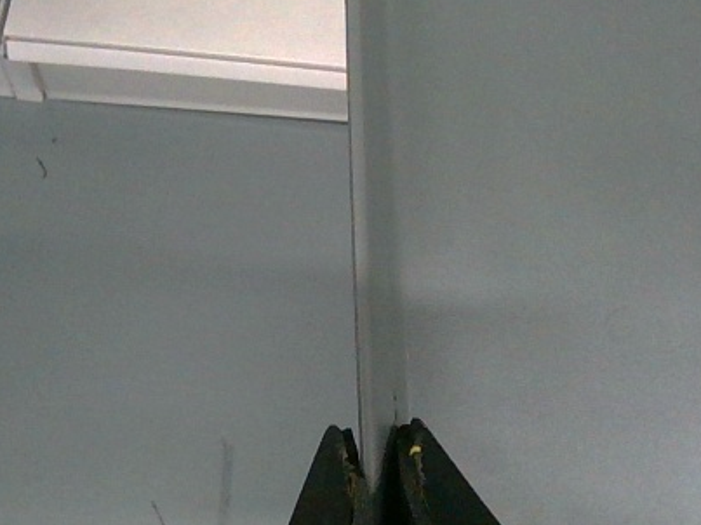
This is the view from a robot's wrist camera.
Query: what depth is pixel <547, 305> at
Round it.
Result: about 4 in
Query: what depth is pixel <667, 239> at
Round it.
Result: about 5 in
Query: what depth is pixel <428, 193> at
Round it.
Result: about 5 in
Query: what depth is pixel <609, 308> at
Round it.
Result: about 4 in
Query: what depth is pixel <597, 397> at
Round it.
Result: about 4 in
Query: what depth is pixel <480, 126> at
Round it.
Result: about 5 in
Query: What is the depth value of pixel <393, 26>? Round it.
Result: about 6 in
